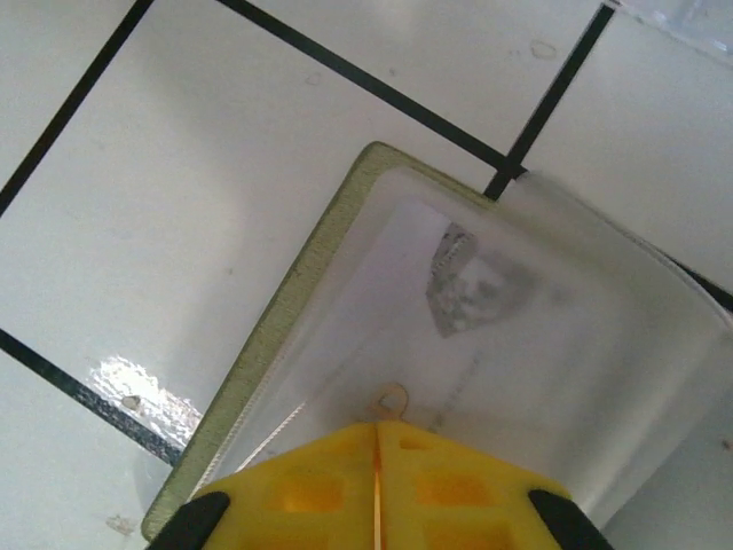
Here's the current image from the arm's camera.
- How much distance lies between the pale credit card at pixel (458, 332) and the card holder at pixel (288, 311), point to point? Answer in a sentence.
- The actual distance between the pale credit card at pixel (458, 332) and the card holder at pixel (288, 311) is close to 3.9 centimeters.
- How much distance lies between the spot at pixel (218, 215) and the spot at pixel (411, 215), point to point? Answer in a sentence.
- The actual distance between the spot at pixel (218, 215) and the spot at pixel (411, 215) is close to 4.6 centimeters.
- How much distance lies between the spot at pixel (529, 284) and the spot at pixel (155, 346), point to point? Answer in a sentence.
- The actual distance between the spot at pixel (529, 284) and the spot at pixel (155, 346) is close to 8.7 centimeters.
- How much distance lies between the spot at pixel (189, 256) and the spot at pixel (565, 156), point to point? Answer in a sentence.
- The actual distance between the spot at pixel (189, 256) and the spot at pixel (565, 156) is close to 9.3 centimeters.
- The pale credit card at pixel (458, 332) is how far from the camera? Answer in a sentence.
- The scene depth at the pale credit card at pixel (458, 332) is 9.7 centimeters.
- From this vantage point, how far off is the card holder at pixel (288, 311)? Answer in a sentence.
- The card holder at pixel (288, 311) is at a depth of 10.5 centimeters.
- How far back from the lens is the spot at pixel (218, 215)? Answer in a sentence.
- The camera is separated from the spot at pixel (218, 215) by 10.8 centimeters.
